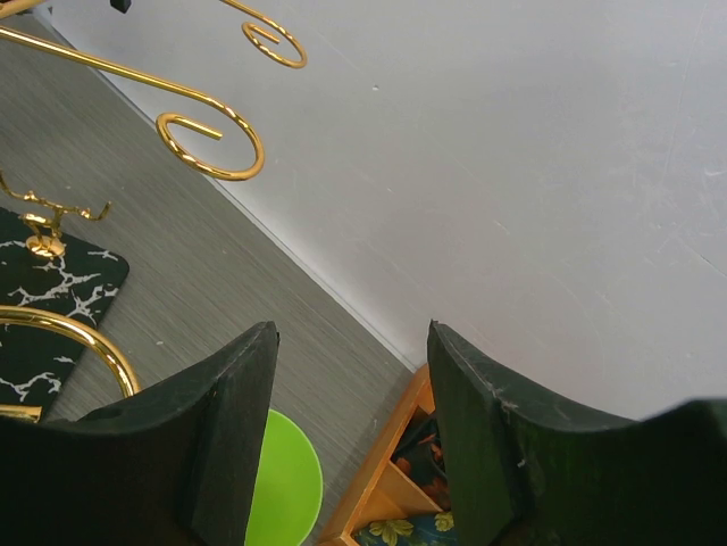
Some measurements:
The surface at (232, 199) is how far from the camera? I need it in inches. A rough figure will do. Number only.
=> 23
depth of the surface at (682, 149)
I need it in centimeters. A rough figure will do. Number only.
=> 37
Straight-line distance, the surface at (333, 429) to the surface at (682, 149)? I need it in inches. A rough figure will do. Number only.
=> 16
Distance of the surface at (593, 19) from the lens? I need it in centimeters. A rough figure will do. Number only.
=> 36
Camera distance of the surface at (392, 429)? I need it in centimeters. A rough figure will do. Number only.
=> 47
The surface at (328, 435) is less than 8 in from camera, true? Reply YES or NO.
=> NO.
